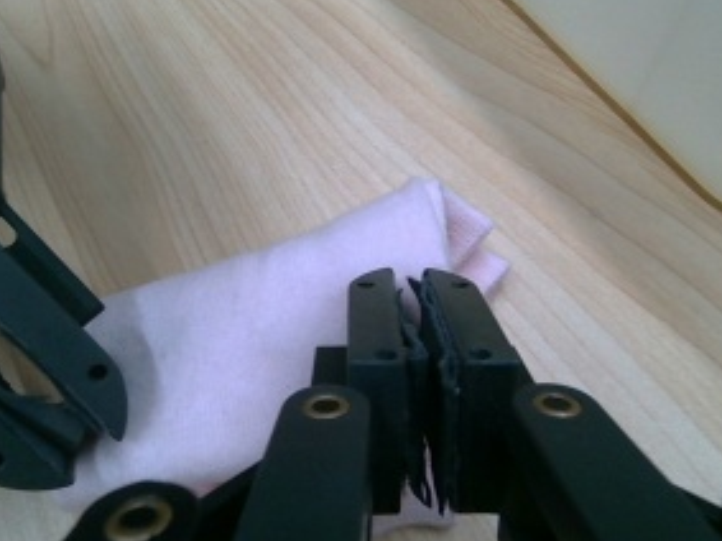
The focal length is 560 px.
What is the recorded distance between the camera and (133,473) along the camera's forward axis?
93 mm

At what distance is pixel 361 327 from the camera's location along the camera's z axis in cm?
7.3

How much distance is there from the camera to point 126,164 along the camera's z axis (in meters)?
0.156

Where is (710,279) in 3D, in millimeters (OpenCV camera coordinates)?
(91, 2, 144)

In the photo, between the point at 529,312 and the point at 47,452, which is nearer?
the point at 47,452

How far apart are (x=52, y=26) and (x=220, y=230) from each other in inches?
4.13

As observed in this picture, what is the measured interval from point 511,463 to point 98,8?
20.0 centimetres

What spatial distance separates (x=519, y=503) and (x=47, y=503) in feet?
0.314

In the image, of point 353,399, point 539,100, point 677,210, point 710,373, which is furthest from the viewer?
point 539,100

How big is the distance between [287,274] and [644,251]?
10.0 cm

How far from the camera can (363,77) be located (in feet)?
0.585

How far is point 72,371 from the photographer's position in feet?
0.293

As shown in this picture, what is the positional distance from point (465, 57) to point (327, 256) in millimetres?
113

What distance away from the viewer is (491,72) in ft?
0.595

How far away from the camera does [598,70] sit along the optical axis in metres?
0.173

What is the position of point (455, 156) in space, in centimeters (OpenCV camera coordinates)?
(2.8, -3.3, 16.2)

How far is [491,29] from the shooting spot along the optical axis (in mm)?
193

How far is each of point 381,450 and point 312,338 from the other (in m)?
0.034

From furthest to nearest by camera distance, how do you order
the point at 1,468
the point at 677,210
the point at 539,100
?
the point at 539,100 → the point at 677,210 → the point at 1,468

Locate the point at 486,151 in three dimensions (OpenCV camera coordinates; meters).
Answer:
(0.037, -0.035, 0.164)

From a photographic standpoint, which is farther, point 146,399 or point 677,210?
point 677,210

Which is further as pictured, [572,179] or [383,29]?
[383,29]

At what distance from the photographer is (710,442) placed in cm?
12.2
